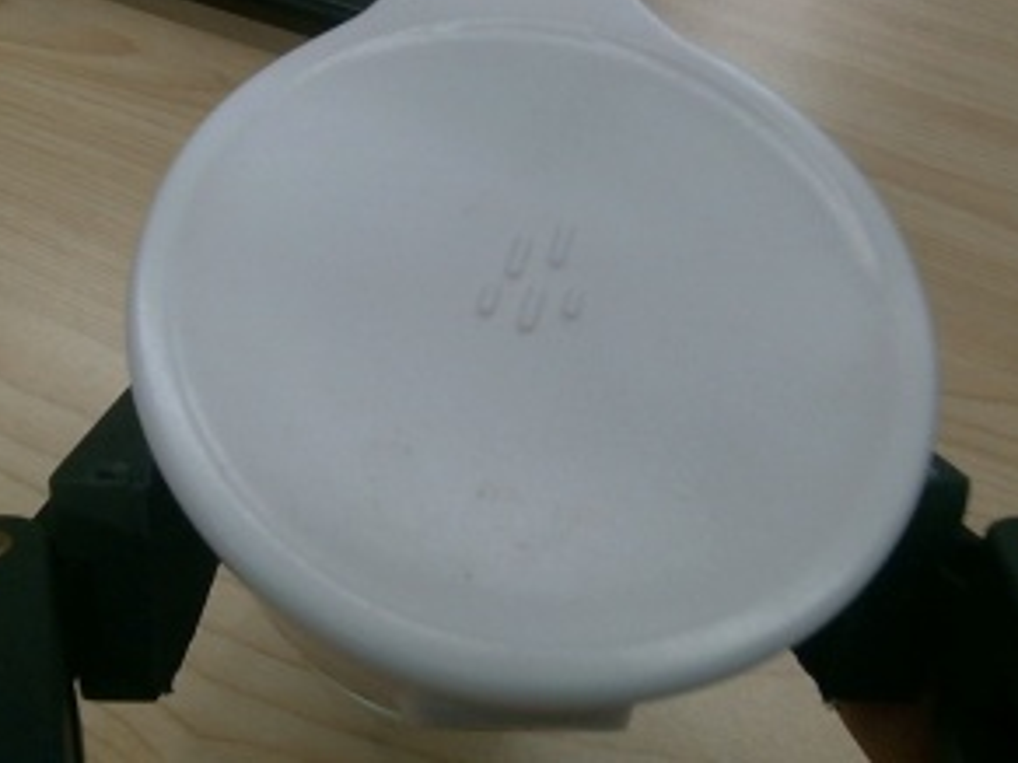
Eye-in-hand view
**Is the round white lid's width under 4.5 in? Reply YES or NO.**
YES

